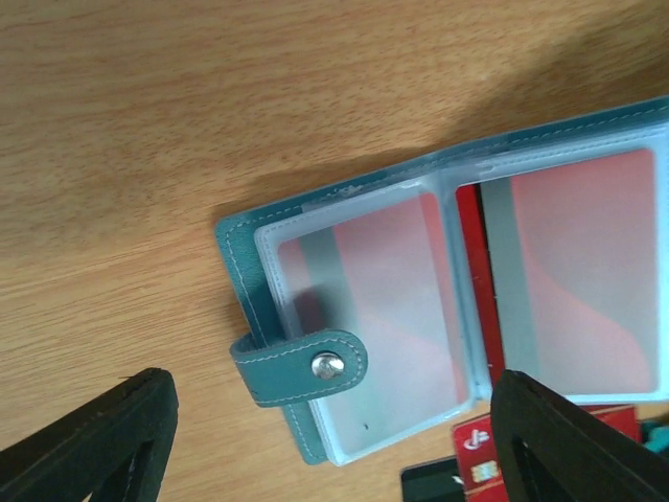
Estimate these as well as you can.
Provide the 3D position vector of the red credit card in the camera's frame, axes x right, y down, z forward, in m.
0.061, 0.081, 0.175

